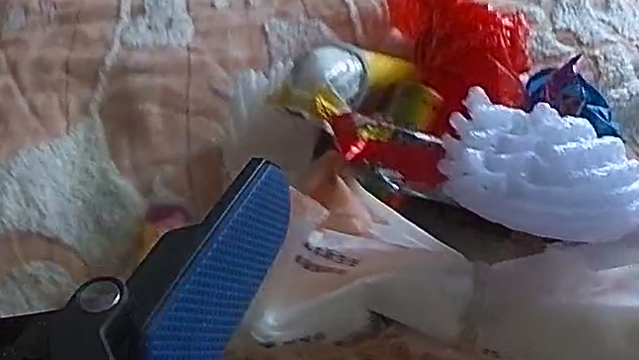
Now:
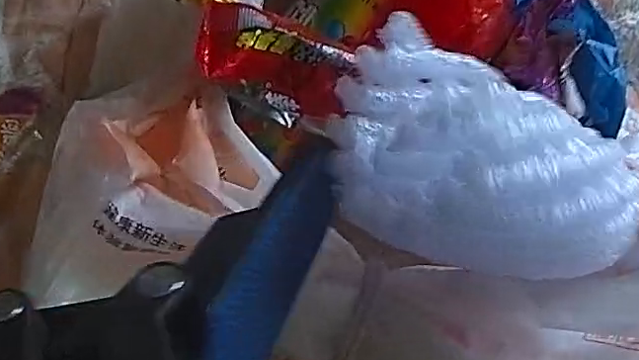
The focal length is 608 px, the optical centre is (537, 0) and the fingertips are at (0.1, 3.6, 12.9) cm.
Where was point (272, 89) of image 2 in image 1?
[383, 165]
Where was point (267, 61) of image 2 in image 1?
[379, 146]
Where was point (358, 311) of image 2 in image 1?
[477, 292]
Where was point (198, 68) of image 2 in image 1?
[334, 157]
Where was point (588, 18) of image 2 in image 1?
[584, 89]
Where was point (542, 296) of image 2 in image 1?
[592, 257]
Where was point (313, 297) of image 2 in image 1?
[444, 290]
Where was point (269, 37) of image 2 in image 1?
[376, 130]
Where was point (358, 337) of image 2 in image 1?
[481, 310]
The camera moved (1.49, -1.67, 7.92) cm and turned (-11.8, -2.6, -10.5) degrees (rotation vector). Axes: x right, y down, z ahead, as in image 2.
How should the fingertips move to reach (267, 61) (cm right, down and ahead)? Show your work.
In image 1: (379, 146)
Lens distortion: too large to triangulate
Depth ~ 14.0 cm
Right of the camera ~ -6.7 cm
Down from the camera ~ 1.5 cm
Offset = (right, down, depth) - fingertips = (-6.7, 1.5, 14.0) - (0.1, 3.6, 12.9) = (-6.8, -2.1, 1.1) cm
Would closing now pinch that exact spot? no
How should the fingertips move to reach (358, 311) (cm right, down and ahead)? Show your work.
In image 1: (477, 292)
Lens distortion: noticeable, but triangulation still works here
With the camera's turn undone = (477, 292) rotated by (11.8, 2.6, 10.5) degrees = (471, 138)
Disparity in y = 138 - 311 = -173 px
Pixels from centre = 138 - 0 = 138 px
Depth = (focal length * move down - pixels from centre * move ahead) / disparity = (608 * (-1.67) - 138 * 7.92) / (-173) = (-1015.36 - 1092.96) / (-173) = -2108.32 / (-173) = 12.2 cm
Right of the camera ~ -4.1 cm
Down from the camera ~ 7.1 cm
Offset = (right, down, depth) - fingertips = (-4.1, 7.1, 12.2) - (0.1, 3.6, 12.9) = (-4.2, 3.5, -0.7) cm
Would closing now pinch that exact spot? no
